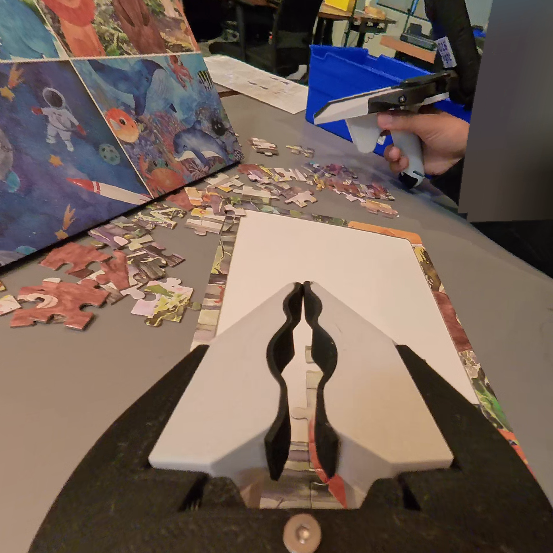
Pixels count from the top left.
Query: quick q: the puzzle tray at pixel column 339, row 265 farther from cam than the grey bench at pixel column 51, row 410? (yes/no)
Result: Yes.
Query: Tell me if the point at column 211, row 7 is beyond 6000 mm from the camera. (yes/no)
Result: No.
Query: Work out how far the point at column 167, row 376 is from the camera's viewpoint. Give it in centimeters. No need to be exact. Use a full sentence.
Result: From where the picture was taken, the point at column 167, row 376 is about 8 cm away.
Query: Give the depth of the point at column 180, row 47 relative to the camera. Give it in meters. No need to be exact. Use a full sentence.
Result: From the lens, the point at column 180, row 47 is about 0.37 m away.
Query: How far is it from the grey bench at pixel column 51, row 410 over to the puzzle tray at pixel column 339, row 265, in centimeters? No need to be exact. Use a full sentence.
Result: The distance separating the grey bench at pixel column 51, row 410 and the puzzle tray at pixel column 339, row 265 is roughly 23 cm.
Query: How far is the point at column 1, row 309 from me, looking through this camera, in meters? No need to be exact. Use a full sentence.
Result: Along the camera's viewing axis, the point at column 1, row 309 is 0.21 m out.
